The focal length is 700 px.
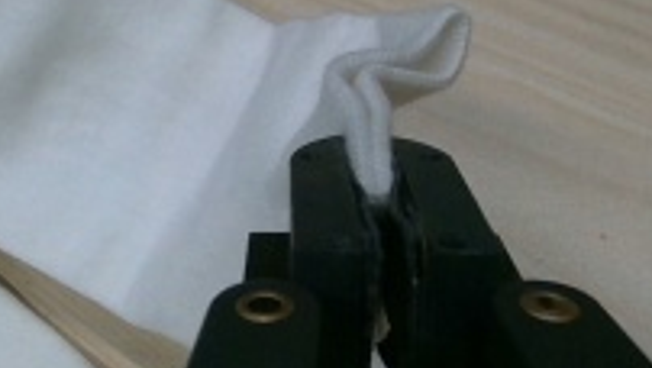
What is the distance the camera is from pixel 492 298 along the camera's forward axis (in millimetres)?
74

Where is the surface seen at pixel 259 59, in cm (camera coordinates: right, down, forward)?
(-1.7, -3.1, 17.3)

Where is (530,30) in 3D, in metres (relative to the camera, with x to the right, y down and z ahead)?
(0.057, -0.043, 0.194)

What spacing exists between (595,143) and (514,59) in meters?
0.032

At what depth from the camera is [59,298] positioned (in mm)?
179

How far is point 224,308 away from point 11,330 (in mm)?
125

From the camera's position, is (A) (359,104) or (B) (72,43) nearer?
(A) (359,104)

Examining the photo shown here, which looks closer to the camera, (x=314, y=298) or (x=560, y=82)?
(x=314, y=298)

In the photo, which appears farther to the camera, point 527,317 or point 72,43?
point 72,43

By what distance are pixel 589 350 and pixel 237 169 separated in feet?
0.361

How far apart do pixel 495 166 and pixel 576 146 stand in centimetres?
2.1

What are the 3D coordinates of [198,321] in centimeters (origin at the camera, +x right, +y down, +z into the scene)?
(-2.8, 3.0, 15.6)

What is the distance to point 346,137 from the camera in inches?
4.19

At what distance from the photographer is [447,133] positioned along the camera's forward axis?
18.4 centimetres

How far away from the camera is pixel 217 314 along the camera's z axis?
0.070 m

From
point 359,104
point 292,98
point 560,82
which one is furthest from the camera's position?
point 560,82

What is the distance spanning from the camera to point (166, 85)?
0.173m

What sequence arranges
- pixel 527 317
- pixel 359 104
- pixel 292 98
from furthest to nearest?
1. pixel 292 98
2. pixel 359 104
3. pixel 527 317

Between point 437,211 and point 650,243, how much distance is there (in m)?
0.102

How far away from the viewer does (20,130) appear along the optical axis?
0.169 metres

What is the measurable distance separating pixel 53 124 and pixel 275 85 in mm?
56

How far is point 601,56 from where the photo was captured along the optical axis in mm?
188

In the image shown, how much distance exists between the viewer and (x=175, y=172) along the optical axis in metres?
0.171
